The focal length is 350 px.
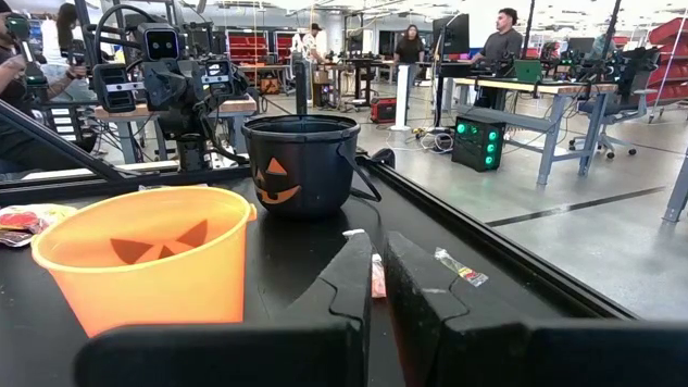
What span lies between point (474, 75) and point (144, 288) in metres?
3.488

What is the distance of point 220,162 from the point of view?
74.8cm

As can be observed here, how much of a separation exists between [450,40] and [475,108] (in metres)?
0.854

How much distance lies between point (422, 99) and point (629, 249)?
13.121 feet

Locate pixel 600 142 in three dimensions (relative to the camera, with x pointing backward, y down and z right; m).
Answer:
(-3.571, -0.512, 2.603)

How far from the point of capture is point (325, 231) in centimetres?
49.8

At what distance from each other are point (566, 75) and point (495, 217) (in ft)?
3.631

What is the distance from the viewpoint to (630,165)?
11.309 ft

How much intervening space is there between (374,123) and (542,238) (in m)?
3.465

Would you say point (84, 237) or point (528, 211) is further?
point (528, 211)

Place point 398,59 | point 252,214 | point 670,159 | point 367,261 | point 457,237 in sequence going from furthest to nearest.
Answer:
point 398,59 > point 670,159 > point 457,237 > point 252,214 > point 367,261

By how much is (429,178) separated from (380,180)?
2573mm

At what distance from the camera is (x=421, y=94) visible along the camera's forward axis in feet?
18.182

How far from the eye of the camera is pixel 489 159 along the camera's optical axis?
3.249 meters

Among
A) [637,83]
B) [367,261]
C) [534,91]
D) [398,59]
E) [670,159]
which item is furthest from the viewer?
[398,59]

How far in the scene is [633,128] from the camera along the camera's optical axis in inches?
176.57

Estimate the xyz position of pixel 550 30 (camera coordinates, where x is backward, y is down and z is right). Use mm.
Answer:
(-4310, -1992, 2532)

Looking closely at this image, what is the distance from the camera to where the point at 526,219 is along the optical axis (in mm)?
2413

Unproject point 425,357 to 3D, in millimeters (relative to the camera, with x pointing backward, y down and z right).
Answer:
(-74, 34, 17)

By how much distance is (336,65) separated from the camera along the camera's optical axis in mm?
5027

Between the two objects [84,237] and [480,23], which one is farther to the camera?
[480,23]

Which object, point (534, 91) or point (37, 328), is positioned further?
point (534, 91)

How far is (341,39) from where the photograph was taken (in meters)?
5.062
